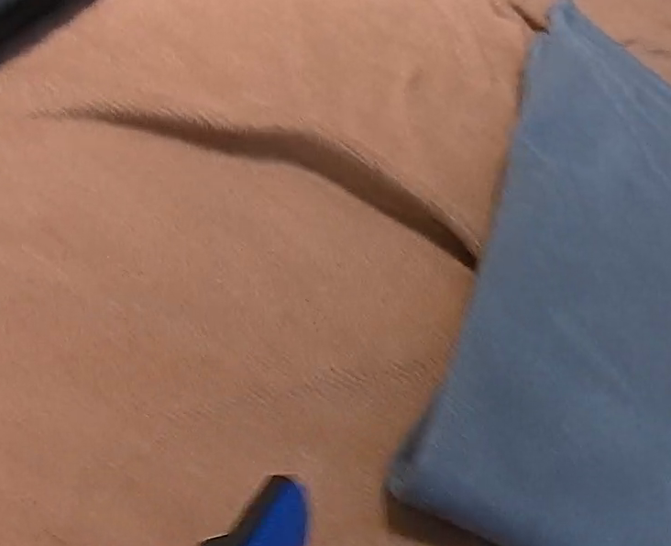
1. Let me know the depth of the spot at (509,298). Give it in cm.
19.1cm
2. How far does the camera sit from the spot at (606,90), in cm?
29.1cm
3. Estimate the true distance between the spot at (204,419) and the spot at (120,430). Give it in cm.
2.5cm
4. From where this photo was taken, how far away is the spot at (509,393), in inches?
6.7in
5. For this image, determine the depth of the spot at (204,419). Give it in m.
0.153m
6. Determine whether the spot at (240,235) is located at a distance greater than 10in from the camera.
no
